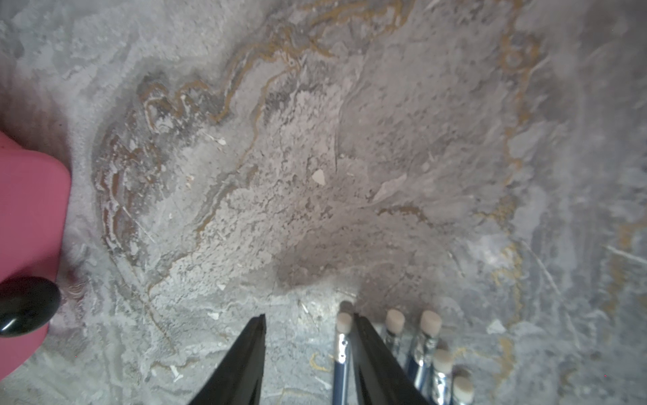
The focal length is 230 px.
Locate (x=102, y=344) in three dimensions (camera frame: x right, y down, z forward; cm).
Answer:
(-14.8, 9.6, 16.1)

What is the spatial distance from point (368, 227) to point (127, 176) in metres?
0.126

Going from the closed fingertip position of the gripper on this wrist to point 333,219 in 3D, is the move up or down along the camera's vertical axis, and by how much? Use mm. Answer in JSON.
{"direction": "up", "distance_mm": 43}

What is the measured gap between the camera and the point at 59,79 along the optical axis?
0.390ft

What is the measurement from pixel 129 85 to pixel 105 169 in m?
0.046

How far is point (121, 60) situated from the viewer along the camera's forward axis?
10.6 centimetres

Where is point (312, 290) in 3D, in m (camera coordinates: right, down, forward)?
(0.001, 0.039, 0.104)

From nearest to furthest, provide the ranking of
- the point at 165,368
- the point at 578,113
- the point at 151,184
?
1. the point at 578,113
2. the point at 151,184
3. the point at 165,368

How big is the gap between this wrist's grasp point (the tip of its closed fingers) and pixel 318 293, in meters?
0.014

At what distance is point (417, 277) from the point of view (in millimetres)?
90

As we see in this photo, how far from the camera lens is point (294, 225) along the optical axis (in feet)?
0.328

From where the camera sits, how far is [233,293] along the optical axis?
118mm

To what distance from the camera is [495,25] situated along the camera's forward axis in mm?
68

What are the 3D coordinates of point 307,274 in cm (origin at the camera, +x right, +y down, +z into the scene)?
(-0.1, 3.2, 10.3)

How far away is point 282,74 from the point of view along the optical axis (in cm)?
8.8

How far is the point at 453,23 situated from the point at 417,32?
0.010 metres

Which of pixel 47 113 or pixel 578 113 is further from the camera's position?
pixel 47 113

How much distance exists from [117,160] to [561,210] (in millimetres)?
191

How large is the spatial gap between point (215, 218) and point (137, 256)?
62 millimetres

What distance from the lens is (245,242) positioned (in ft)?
0.358

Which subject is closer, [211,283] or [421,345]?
[421,345]

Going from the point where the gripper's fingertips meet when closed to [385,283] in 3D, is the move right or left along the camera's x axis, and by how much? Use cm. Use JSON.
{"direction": "right", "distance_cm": 3.1}

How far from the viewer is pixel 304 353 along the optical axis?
0.113m

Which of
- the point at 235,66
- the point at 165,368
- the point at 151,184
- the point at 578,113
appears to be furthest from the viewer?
the point at 165,368

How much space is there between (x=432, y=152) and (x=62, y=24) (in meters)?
0.180

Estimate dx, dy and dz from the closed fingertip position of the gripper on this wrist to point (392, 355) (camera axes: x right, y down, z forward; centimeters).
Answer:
(2.6, -0.4, -2.2)
